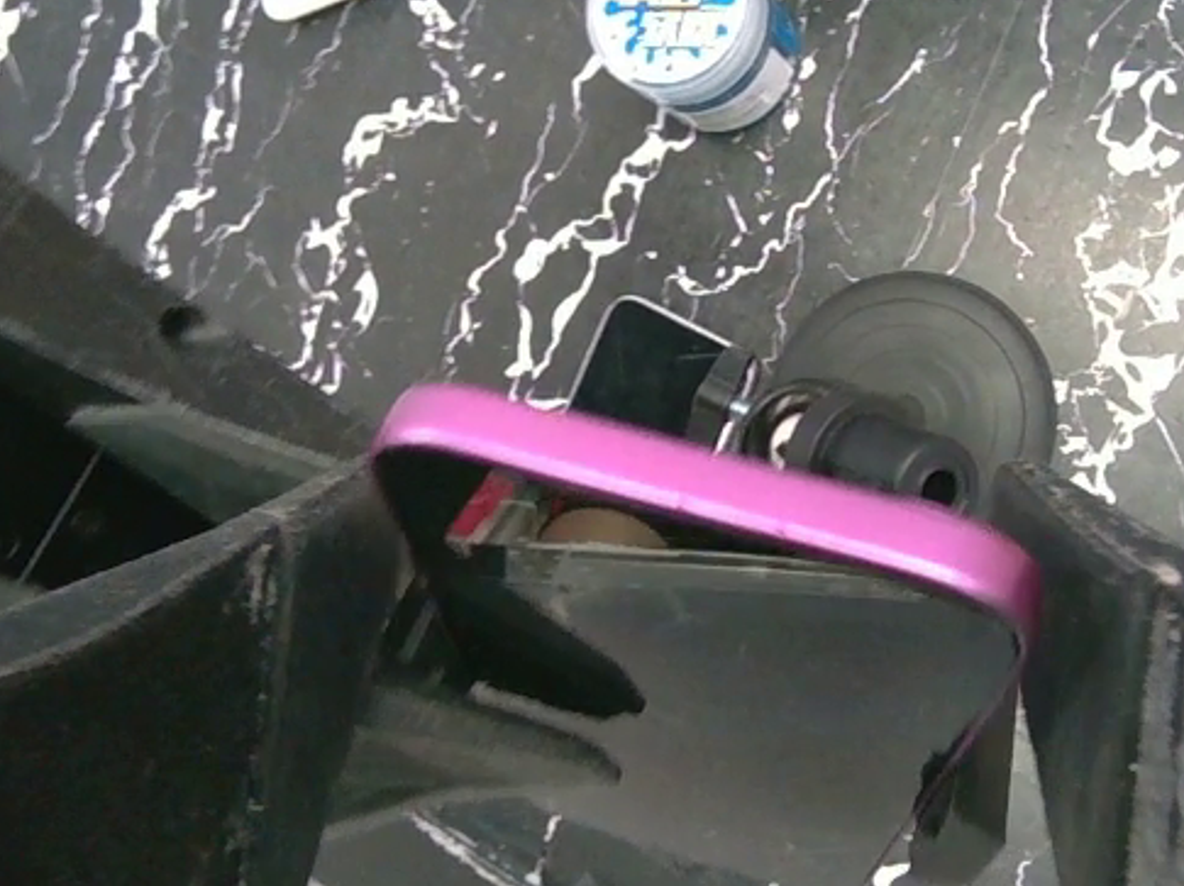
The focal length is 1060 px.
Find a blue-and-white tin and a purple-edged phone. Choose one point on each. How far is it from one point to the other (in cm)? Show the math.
Blue-and-white tin: at (692, 32), depth ≈ 37.8 cm
Purple-edged phone: at (779, 618), depth ≈ 11.9 cm
Gap in the image plane ≈ 14.6 cm
Depth gap = 37.8 − 11.9 = 25.9 cm
Straight-line distance = √(gap in the image plane² + depth gap²) = √(14.6² + 25.9²) = 29.7 cm
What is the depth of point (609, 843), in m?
0.462
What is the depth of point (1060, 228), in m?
0.408
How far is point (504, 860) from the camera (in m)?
0.475
